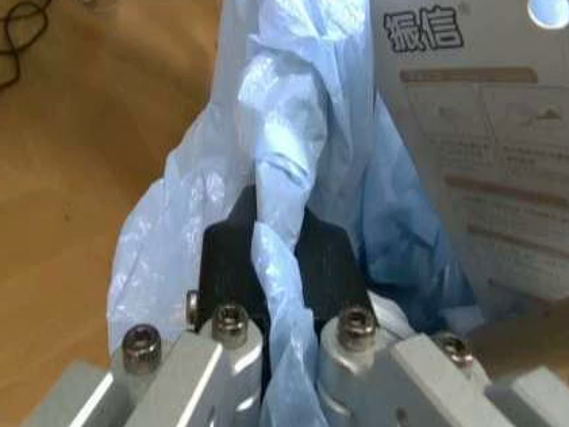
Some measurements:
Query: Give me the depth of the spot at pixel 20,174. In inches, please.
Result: 34.6 inches
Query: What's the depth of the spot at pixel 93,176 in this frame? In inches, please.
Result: 38.4 inches
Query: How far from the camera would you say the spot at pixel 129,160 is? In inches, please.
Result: 41.4 inches
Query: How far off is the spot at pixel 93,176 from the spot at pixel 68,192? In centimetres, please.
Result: 7.1 centimetres
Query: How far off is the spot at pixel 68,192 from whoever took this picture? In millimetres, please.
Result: 921 millimetres
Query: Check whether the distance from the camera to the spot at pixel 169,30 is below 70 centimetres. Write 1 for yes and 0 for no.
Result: 0
